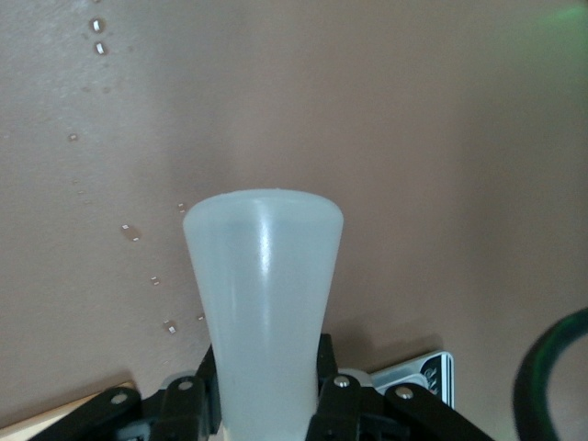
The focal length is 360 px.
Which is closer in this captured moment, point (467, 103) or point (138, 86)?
point (138, 86)

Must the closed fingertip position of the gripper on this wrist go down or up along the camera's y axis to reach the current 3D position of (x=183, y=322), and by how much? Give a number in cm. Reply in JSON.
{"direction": "down", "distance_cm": 3.6}

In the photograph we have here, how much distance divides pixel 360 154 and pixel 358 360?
236 mm

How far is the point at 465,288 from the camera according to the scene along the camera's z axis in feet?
1.482

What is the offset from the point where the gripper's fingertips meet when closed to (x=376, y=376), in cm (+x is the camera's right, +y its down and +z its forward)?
(10.3, 11.8, 24.3)

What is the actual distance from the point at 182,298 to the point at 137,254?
5.7 cm

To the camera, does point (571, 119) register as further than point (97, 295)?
Yes

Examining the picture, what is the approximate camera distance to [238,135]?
12.68 inches

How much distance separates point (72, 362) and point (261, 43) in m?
0.327

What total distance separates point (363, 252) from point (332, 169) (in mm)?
98

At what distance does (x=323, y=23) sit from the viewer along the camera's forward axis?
332mm

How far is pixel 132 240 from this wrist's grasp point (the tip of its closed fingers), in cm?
20.1

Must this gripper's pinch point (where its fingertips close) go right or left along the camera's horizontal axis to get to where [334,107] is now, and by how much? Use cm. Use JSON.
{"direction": "right", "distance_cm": 4.9}

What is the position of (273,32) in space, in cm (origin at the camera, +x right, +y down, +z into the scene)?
(-2.1, -17.0, 31.7)

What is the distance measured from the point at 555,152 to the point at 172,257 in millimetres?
493

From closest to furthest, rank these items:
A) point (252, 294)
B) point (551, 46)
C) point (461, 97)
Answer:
point (252, 294), point (461, 97), point (551, 46)

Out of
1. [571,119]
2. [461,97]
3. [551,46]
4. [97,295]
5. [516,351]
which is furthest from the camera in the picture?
[516,351]

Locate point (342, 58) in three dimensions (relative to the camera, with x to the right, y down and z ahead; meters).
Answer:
(0.045, -0.159, 0.343)

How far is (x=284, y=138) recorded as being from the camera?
338 mm

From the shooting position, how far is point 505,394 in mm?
516

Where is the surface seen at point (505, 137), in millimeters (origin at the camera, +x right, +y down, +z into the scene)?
(257, -104, 432)

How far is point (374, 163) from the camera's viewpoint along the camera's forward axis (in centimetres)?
37.6

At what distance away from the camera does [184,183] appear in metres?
0.314

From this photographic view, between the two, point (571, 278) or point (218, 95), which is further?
point (571, 278)

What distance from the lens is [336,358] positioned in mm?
402

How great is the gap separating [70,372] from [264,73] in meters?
0.316

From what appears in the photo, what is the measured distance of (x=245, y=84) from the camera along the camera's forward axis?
0.317 m
